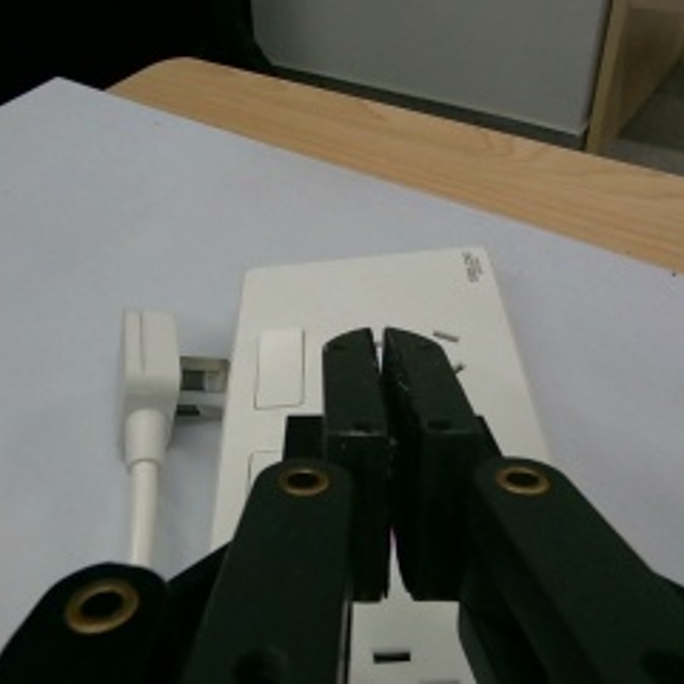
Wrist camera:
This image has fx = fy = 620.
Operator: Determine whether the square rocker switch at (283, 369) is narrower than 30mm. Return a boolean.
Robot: True
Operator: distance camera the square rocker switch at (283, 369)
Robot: About 184mm.
